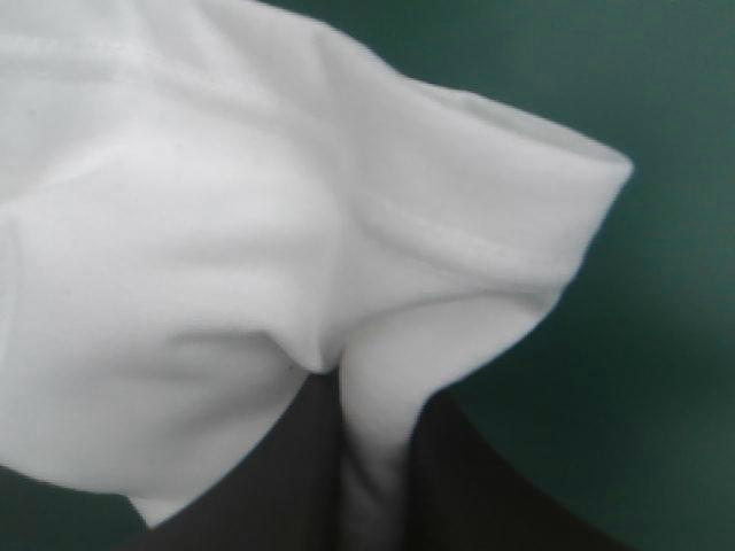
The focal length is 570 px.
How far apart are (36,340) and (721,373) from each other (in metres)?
0.152

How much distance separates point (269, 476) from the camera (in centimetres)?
7.5

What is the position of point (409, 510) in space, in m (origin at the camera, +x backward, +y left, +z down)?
(-0.098, -0.007, 0.045)

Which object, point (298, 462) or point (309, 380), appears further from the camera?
point (309, 380)

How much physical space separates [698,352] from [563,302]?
0.096ft

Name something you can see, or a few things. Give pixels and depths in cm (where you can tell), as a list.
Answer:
- stitched hem (459, 235)
- T-shirt (217, 217): 12.4 cm
- teal-green cover (678, 344): 12.4 cm

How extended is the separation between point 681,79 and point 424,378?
0.262 ft

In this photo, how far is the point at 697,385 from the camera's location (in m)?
0.124

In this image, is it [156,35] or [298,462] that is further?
[156,35]

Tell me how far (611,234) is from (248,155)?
8.2 centimetres

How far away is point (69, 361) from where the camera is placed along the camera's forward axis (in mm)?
130

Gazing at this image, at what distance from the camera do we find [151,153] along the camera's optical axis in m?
0.127

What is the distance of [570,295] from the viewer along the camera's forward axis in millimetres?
130

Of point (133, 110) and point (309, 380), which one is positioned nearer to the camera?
point (309, 380)

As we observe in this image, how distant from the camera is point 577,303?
0.130 meters

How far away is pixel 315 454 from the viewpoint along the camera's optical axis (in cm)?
8.1

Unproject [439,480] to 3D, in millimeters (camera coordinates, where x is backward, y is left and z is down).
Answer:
(-75, -10, 30)

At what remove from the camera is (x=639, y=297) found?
126 mm
